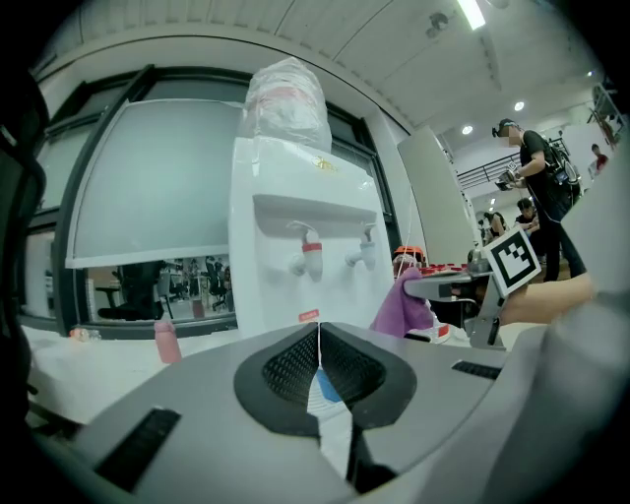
Looking through the camera, the cloth at column 405, row 304 is about 21 centimeters away.
Looking through the camera, pixel column 281, row 373 is about 6 centimeters away.
Looking through the camera, pixel column 405, row 250 is about 121 centimeters away.
Looking through the camera, pixel column 257, row 163 is about 17 centimeters away.
Looking through the camera, pixel column 377, row 165 is about 151 centimeters away.
Looking through the camera, pixel column 211, row 203 is about 70 centimeters away.
Judging by eye, pixel column 424, row 163 is 111 centimeters from the camera.
The depth of pixel column 224, row 277 is 71 centimeters.
